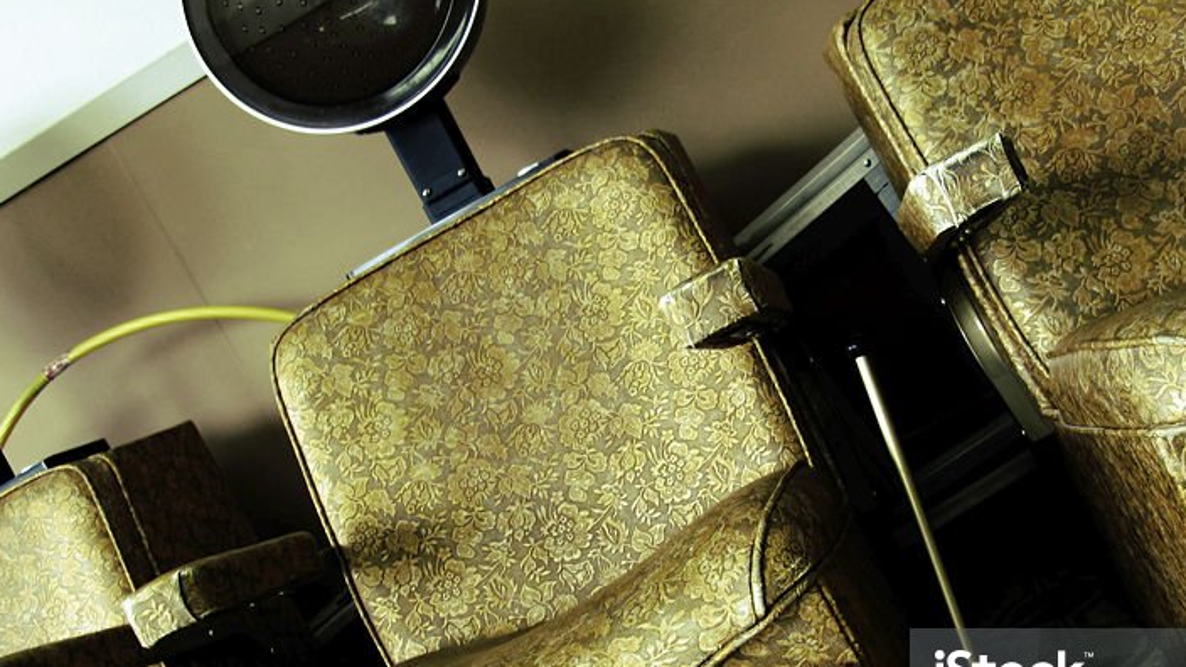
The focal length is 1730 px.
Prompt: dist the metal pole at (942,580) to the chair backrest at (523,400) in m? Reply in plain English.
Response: My estimate is 0.57 m.

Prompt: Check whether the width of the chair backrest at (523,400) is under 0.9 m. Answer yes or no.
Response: Yes

